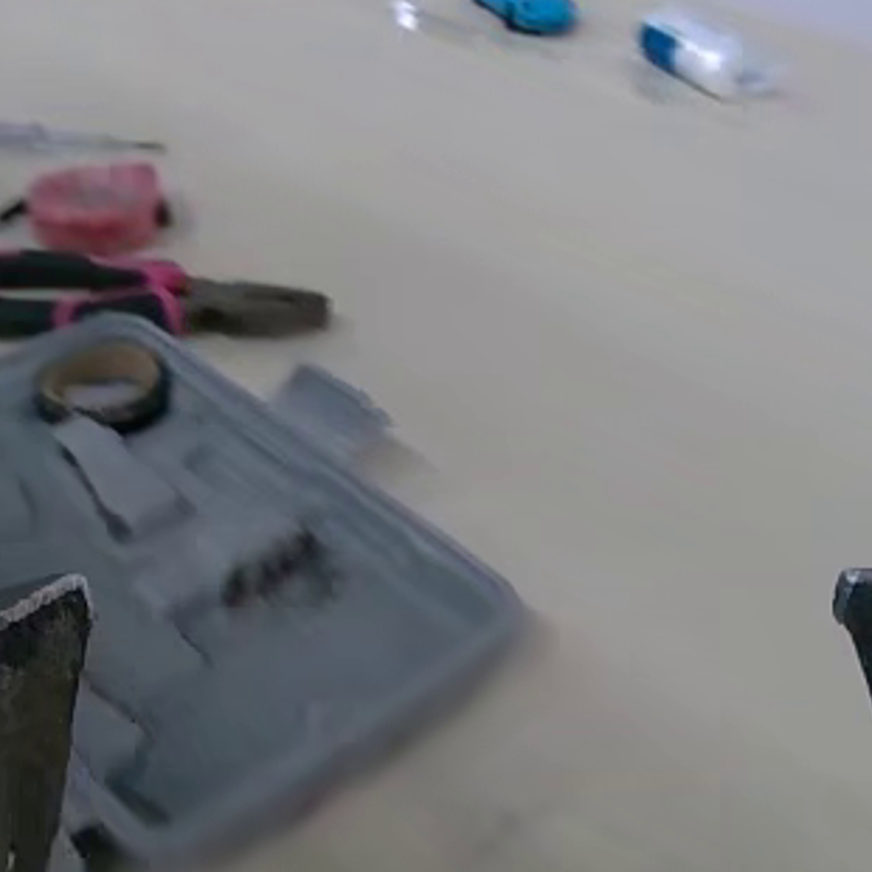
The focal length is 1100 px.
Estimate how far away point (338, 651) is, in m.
0.277
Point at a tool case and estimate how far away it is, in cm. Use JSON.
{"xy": [288, 620], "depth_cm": 28.6}
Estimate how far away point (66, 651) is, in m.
0.097
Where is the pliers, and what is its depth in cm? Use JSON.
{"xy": [156, 291], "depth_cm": 40.9}
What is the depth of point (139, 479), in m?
0.325
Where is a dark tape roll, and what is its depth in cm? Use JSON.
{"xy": [125, 367], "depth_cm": 37.5}
